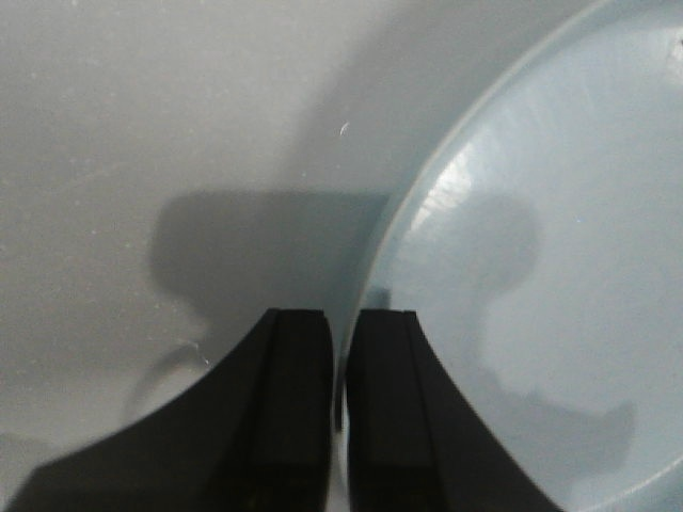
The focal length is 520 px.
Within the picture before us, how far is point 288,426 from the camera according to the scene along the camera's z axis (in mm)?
77

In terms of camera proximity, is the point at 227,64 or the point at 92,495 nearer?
the point at 92,495

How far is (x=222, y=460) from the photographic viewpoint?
65 millimetres

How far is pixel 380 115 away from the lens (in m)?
0.138

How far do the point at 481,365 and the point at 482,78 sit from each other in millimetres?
77

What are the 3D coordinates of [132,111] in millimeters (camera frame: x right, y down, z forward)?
(-48, -28, 122)

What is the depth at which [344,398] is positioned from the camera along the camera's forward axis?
109 mm

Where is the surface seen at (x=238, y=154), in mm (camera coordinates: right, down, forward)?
(-26, -20, 132)

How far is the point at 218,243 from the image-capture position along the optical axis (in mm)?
137

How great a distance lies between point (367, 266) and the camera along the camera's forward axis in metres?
0.136

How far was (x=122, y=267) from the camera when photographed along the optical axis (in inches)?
5.19

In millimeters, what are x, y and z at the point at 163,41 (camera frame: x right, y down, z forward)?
(-40, -43, 119)

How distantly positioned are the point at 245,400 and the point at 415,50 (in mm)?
98

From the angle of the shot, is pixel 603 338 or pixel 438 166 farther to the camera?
pixel 603 338

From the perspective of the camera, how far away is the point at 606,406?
165mm

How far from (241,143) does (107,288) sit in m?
0.050

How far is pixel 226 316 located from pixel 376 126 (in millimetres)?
66

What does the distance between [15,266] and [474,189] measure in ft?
0.364

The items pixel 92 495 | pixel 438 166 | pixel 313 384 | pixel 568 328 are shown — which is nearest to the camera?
pixel 92 495

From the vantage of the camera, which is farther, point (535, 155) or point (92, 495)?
point (535, 155)

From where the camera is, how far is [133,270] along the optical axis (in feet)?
0.436

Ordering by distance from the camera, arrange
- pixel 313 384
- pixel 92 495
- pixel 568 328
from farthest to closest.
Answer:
pixel 568 328, pixel 313 384, pixel 92 495

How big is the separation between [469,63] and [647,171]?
5.5 centimetres
